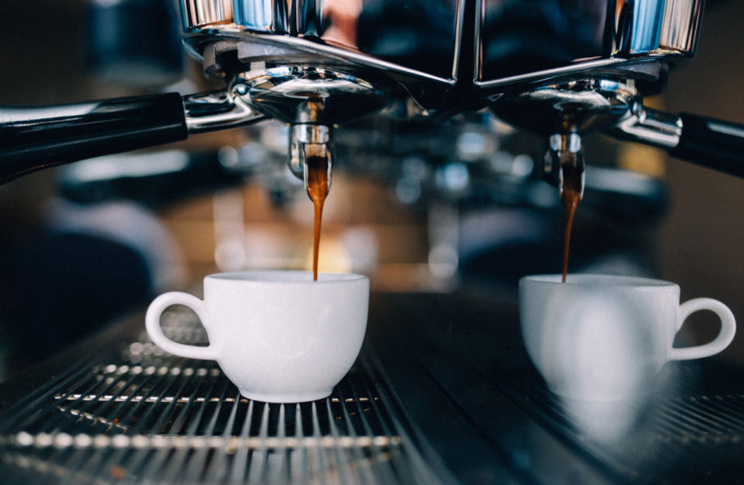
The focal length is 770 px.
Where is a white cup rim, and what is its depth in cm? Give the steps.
Location: (281, 277)
Endpoints: (205, 277), (366, 277)
Apparent size = 366 − 205 = 161 px
Actual size ≈ 8.2 cm
Depth = focal length × actual size ÷ apparent size = 770 × 8.2 ÷ 161 = 39.2 cm
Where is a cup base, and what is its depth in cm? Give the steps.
Location: (286, 396)
Endpoints: (241, 395), (330, 394)
Apparent size = √((330 − 241)² + (395 − 394)²) = 89 px
Actual size ≈ 3.8 cm
Depth = focal length × actual size ÷ apparent size = 770 × 3.8 ÷ 89 = 32.9 cm
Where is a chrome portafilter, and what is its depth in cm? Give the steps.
Location: (308, 105)
Endpoints: (230, 90), (380, 109)
Apparent size = √((380 − 230)² + (109 − 90)²) = 151 px
Actual size ≈ 6.6 cm
Depth = focal length × actual size ÷ apparent size = 770 × 6.6 ÷ 151 = 33.7 cm
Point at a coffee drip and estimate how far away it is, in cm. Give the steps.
Location: (318, 197)
Endpoints: (316, 155), (316, 279)
Apparent size = 279 − 155 = 124 px
Actual size ≈ 5.7 cm
Depth = focal length × actual size ÷ apparent size = 770 × 5.7 ÷ 124 = 35.4 cm
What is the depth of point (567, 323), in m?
0.336
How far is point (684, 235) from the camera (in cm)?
48.9
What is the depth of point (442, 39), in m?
0.304
